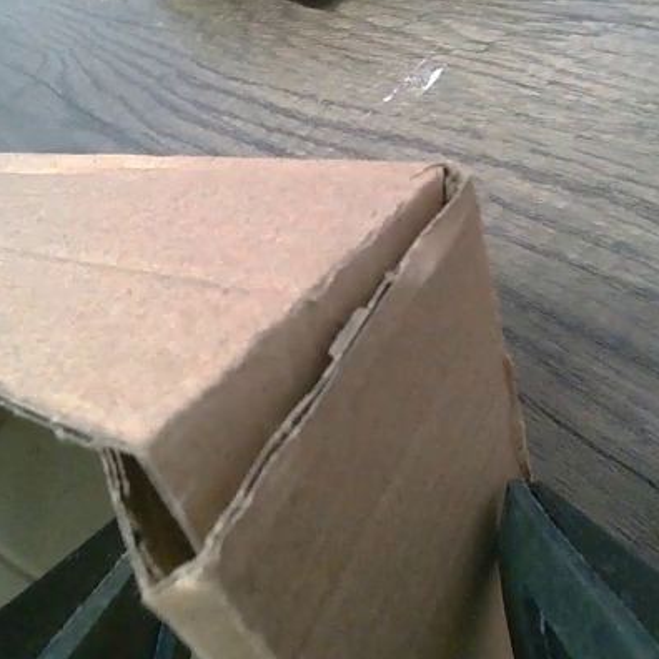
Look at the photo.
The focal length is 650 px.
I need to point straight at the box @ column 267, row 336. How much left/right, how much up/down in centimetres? Shift 0.8 cm left and 4.3 cm up.
